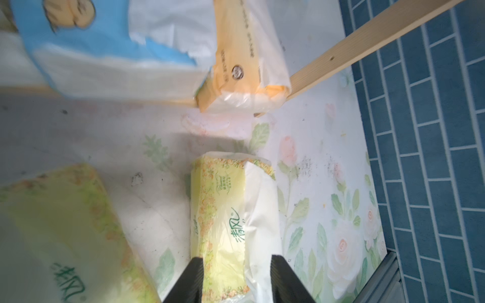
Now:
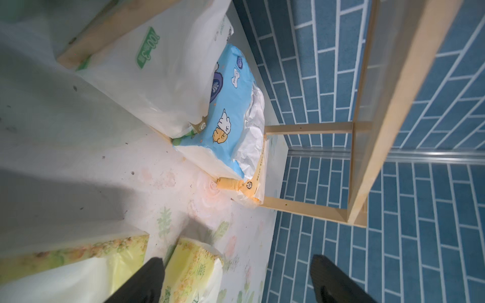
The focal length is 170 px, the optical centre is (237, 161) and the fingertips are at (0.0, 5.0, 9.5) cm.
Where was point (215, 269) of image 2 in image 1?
[251, 176]
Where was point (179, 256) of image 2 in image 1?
[195, 180]
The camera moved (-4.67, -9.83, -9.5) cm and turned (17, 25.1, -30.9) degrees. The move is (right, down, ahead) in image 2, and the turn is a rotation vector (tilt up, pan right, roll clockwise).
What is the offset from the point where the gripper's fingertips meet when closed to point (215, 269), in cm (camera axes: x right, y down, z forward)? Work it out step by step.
In image 1: (251, 176)
Lens distortion: small
With the camera's turn undone = (251, 176) rotated by (-17, -25.1, 30.9) degrees = (148, 215)
Disparity in x = 148 - 215 = -67 px
Pixels from centre = 148 - 237 = -89 px
Depth = (focal length * move right - pixels from centre * move ahead) / disparity = (170 * (-4.67) - (-89) * (-9.5)) / (-67) = (-793.9 - 845.5) / (-67) = -1639.4 / (-67) = 24.5 cm
Right of the camera ≈ -3.1 cm
Down from the camera ≈ 14.4 cm
From the fingertips = (right, down, depth) - fingertips = (-3.1, 14.4, 24.5) - (0.0, 5.0, 9.5) = (-3.1, 9.4, 15.0) cm
Would closing now pinch that exact spot? no
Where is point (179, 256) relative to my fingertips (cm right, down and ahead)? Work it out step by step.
In image 1: (195, 180)
Lens distortion: small
With the camera's turn undone = (195, 180) rotated by (-17, -25.1, 30.9) degrees = (74, 187)
Disparity in x = 74 - 179 = -105 px
Pixels from centre = 74 - 237 = -163 px
Depth = (focal length * move right - pixels from centre * move ahead) / disparity = (170 * (-4.67) - (-163) * (-9.5)) / (-105) = (-793.9 - 1548.5) / (-105) = -2342.4 / (-105) = 22.3 cm
Right of the camera ≈ -7.5 cm
Down from the camera ≈ 11.6 cm
From the fingertips = (right, down, depth) - fingertips = (-7.5, 11.6, 22.3) - (0.0, 5.0, 9.5) = (-7.5, 6.6, 12.8) cm
Would closing now pinch that exact spot? no
